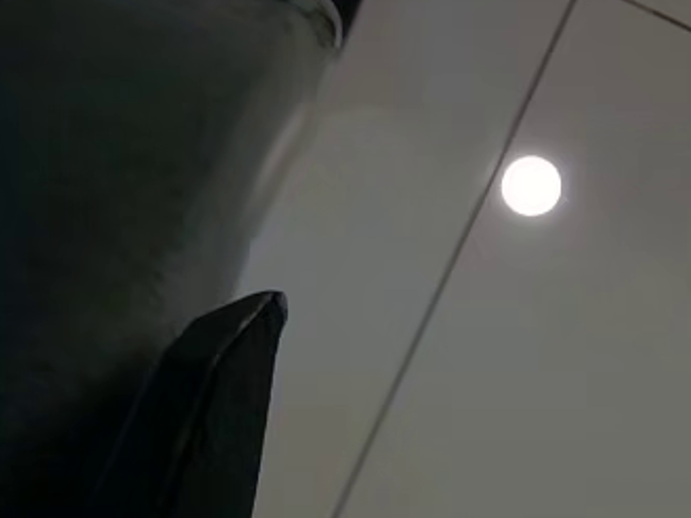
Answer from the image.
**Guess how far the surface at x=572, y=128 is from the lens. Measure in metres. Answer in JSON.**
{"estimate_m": 0.615}

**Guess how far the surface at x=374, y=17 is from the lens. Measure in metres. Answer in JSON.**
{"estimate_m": 0.581}

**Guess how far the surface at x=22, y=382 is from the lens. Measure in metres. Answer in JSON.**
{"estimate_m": 0.092}

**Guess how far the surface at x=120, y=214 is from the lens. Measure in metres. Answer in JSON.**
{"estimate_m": 0.115}

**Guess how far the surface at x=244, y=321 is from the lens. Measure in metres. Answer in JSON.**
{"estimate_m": 0.094}

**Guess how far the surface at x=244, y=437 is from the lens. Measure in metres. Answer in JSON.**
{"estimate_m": 0.093}

